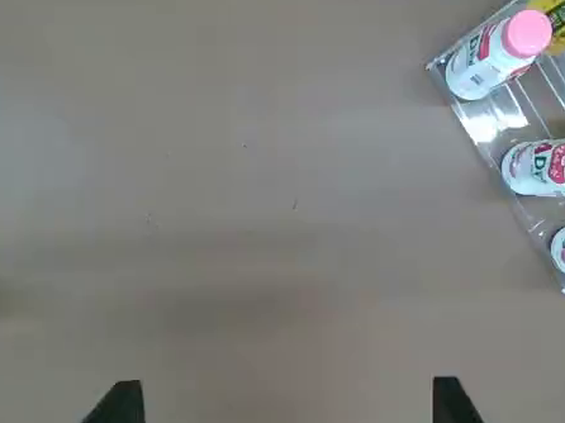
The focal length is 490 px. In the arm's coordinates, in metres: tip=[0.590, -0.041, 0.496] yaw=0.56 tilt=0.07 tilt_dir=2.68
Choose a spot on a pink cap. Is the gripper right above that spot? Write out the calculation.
Pink cap: at (527, 31)
Where the gripper would land: (328, 230)
Gap right in the image ≈ 0.177 m
Gap up in the image ≈ 0.191 m
Image right, in the arm's axes = (cos(yaw), sin(yaw)) = (cos(0.56), sin(0.56)) = (0.847, 0.531)
Image up, in the arm's axes = (-sin(yaw), cos(yaw)) = (-0.531, 0.847)
Move = gap right · image right + gap up · image up = 0.177 · (0.847, 0.531) + 0.191 · (-0.531, 0.847) = (0.048, 0.256) m
New position = tip + move = (0.590, -0.041) + (0.048, 0.256) = (0.638, 0.215) m
Length of the move = √(0.048² + 0.256²) = 0.260 m
Lined up (within 0.02 m)? 0.260 ≥ 0.02, so no
